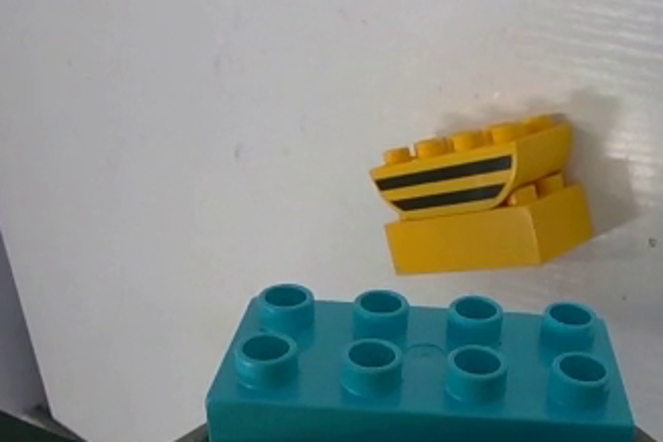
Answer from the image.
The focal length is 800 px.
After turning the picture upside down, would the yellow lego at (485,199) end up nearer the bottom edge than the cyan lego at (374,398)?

yes

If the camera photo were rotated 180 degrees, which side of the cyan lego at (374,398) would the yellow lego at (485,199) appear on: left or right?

left

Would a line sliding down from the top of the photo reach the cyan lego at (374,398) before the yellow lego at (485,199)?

no

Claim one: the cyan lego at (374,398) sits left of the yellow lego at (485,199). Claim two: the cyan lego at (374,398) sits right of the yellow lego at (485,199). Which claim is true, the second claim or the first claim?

the first claim

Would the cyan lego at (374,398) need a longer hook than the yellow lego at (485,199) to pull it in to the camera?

no

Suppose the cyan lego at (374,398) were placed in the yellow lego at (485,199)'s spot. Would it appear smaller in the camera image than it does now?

yes

